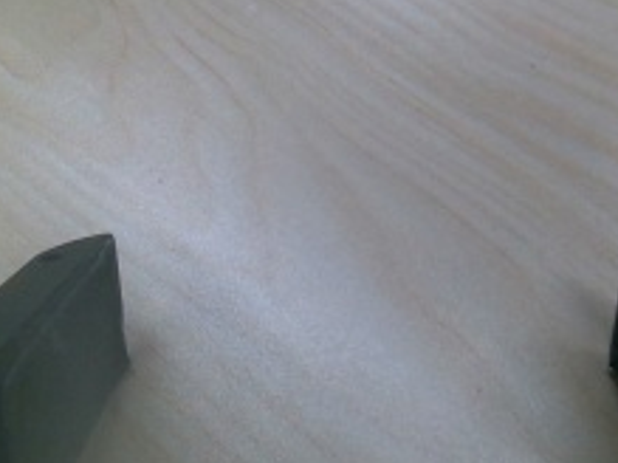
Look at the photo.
Along the viewing direction, how far away is point (407, 139)? -> about 13cm
Estimate how far from the lens point (599, 337) is. -> about 11cm
Compute the depth of point (506, 295) in camera coordinates. -> about 11cm
Distance from point (599, 337) to point (83, 55)? -> about 13cm
the depth at point (591, 272)? -> about 12cm
What margin of depth does point (83, 55) have over point (249, 244)? -> about 3cm
how far is point (407, 139) from point (591, 272) in real life -> about 5cm
the depth at point (218, 32)? -> about 15cm
